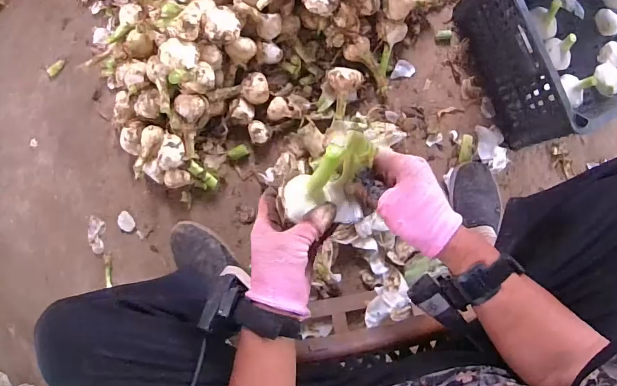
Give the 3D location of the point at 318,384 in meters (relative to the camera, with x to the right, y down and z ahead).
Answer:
(0.009, 0.217, 0.424)

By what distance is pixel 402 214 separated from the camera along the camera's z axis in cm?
36.5

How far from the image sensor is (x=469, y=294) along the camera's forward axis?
1.170ft

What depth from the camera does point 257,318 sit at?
361 millimetres

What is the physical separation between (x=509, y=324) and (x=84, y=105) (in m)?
0.813

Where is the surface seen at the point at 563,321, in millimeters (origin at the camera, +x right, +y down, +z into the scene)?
(228, 131, 311)

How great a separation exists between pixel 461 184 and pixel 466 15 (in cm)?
31.0

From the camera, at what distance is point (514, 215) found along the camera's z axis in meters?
0.537

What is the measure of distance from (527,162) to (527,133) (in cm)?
11.5

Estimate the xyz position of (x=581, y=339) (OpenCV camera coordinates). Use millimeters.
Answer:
(240, 148, 296)

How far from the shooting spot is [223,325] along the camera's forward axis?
14.79 inches

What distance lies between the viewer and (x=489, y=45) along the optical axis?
62.8cm

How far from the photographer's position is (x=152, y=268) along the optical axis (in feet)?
2.346

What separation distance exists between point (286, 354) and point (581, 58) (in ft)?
2.511

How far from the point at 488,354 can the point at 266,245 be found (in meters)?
0.252

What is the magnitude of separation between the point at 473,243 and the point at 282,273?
0.176 meters

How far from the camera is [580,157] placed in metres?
0.674

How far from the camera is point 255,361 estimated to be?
1.143 feet
